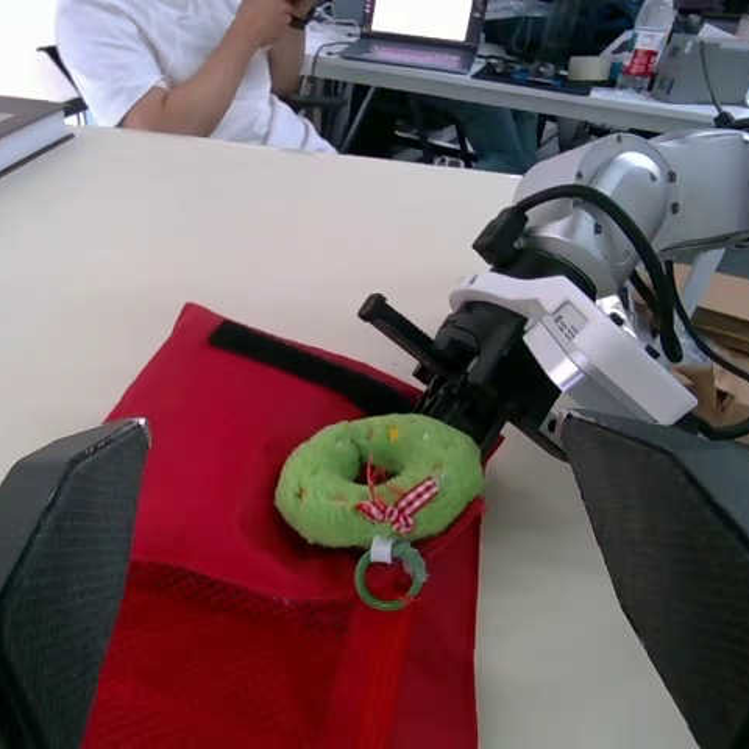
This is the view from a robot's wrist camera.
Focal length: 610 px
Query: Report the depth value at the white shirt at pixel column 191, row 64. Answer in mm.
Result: 1046 mm
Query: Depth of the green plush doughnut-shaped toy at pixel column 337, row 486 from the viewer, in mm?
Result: 206 mm
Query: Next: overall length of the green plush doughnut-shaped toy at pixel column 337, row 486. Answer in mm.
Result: 72 mm
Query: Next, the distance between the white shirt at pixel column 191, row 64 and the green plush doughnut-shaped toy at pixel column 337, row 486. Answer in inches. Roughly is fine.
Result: 41 in
